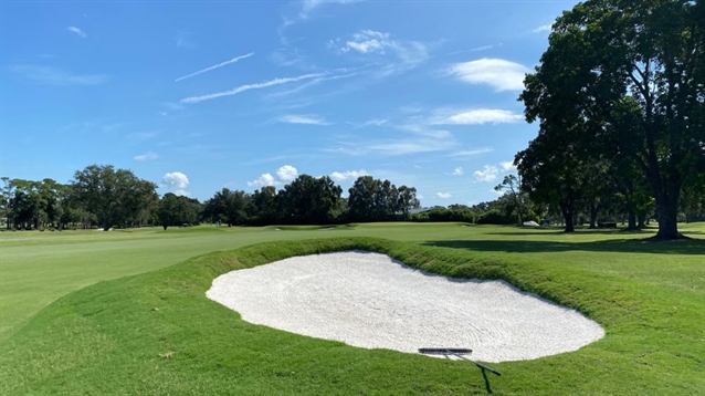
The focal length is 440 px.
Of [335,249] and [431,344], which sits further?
[335,249]

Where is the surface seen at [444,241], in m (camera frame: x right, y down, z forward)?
(6.22, 2.94, 29.94)

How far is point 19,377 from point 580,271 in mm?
13066

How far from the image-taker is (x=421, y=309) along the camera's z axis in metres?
11.6

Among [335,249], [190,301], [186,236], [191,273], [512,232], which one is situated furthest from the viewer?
[186,236]

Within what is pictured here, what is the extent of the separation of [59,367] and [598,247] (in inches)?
1021

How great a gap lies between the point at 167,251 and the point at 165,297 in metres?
20.0

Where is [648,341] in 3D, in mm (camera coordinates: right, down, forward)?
(4614, 2233, 6930)

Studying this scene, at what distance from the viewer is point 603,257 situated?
18.6 metres

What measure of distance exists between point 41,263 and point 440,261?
2137 centimetres

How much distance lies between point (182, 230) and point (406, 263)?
6503 centimetres

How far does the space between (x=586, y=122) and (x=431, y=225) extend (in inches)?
1830

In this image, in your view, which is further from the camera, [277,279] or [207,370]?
[277,279]

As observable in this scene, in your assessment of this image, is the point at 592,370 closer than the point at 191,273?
Yes

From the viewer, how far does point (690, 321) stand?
306 inches

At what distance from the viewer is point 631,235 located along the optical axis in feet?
134

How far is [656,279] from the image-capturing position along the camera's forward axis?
12500 millimetres

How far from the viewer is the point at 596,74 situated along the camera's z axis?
31.2 meters

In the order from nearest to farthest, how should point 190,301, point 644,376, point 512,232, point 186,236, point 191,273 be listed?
point 644,376 < point 190,301 < point 191,273 < point 512,232 < point 186,236

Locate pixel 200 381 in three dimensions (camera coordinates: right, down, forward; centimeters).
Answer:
(-205, 246, 598)

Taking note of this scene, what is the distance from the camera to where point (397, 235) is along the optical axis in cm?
4359

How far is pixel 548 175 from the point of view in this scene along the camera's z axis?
117ft

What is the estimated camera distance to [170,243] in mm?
39219
